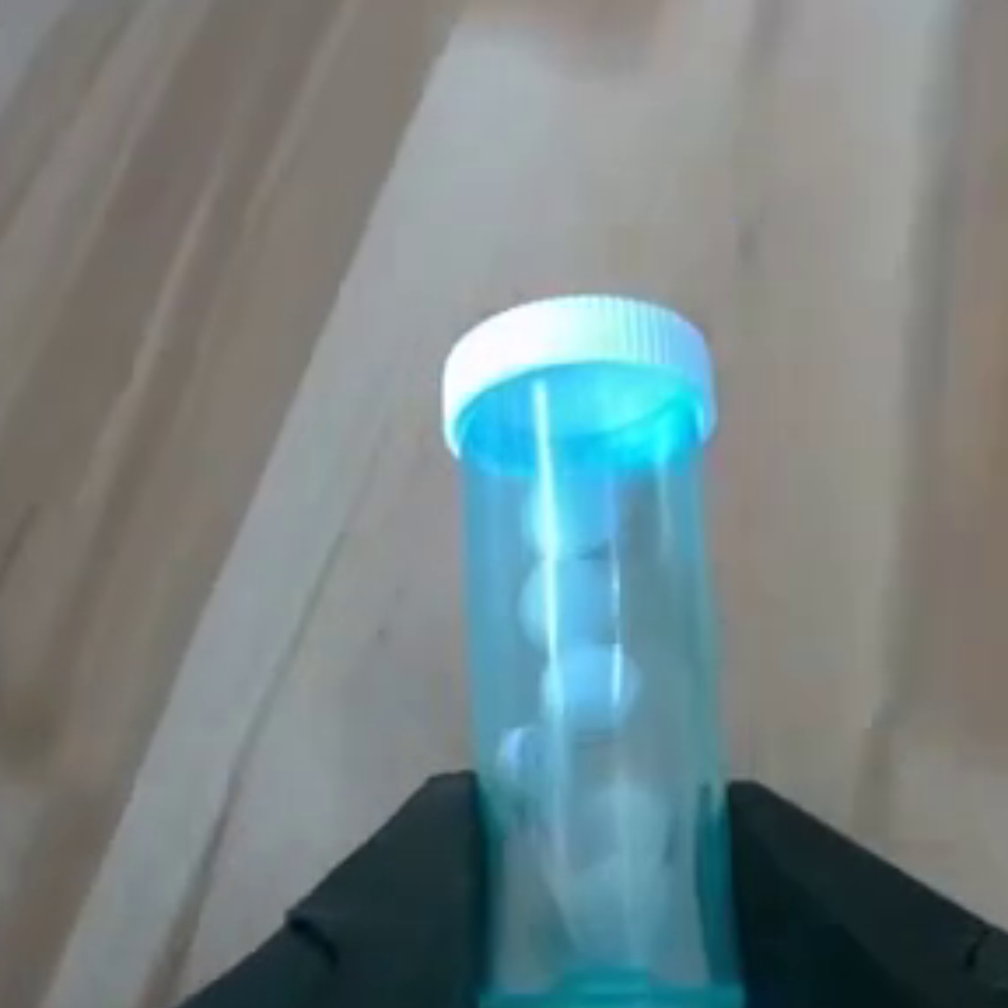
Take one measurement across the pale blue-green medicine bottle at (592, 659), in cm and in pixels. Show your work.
Actual size ≈ 2.2 cm
Endpoints: (469, 665), (717, 653)
Apparent size = sqrt((717 - 469)^2 + (665 - 653)^2) = 248 px
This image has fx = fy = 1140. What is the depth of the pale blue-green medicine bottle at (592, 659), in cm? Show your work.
Distance from the camera = focal length * actual size / apparent size = 1140 * 2.2 / 248 = 10.1 cm
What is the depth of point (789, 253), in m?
0.18
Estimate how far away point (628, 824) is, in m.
0.09
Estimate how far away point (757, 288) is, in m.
0.18
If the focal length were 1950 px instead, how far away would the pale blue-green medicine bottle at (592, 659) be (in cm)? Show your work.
Distance from the camera = focal length * actual size / apparent size = 1950 * 2.2 / 248 = 17.3 cm
